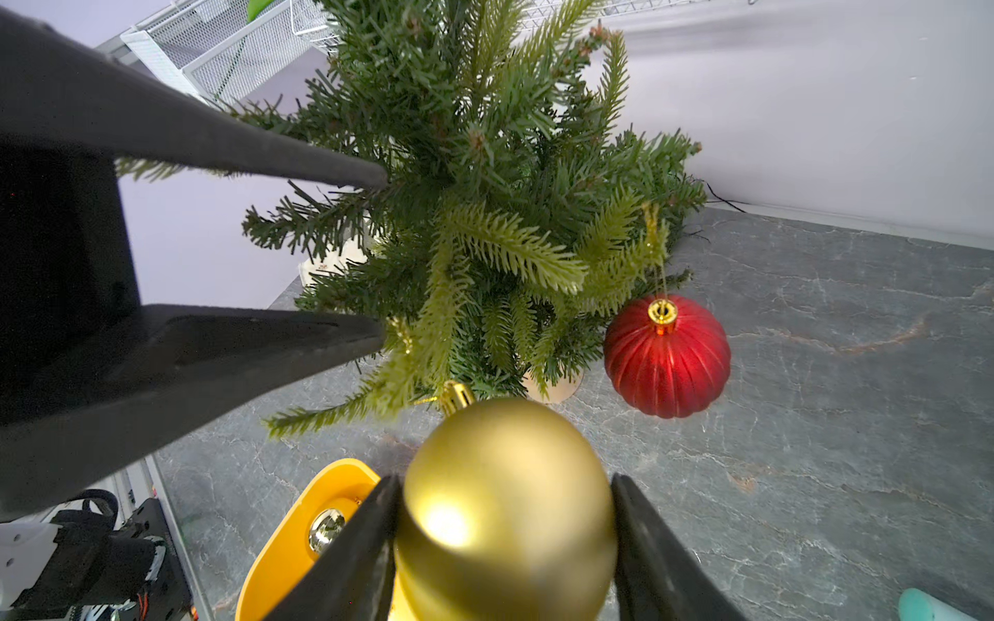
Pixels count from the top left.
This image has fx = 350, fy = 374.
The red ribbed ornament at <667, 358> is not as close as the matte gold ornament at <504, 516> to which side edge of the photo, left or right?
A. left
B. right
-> A
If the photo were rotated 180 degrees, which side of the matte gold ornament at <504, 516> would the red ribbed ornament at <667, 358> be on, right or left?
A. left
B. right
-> A
